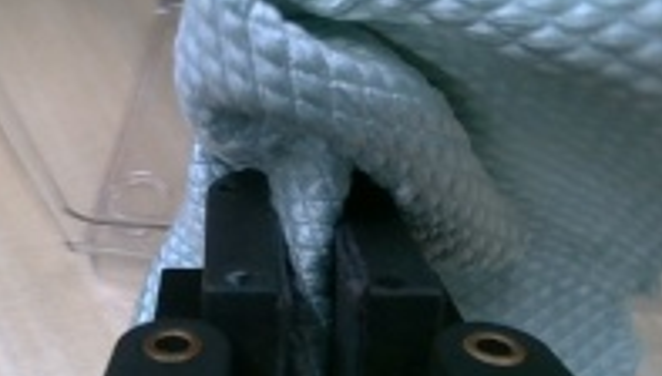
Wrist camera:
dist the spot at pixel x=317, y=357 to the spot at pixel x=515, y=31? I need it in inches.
Around 1.7 in.
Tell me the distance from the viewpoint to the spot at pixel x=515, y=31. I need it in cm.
Around 8.2 cm.
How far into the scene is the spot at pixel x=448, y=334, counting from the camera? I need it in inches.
Around 2.8 in.
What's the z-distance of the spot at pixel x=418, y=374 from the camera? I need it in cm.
Around 7.5 cm.
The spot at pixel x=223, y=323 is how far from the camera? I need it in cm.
Around 7.4 cm.
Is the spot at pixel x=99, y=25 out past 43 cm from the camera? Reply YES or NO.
NO.
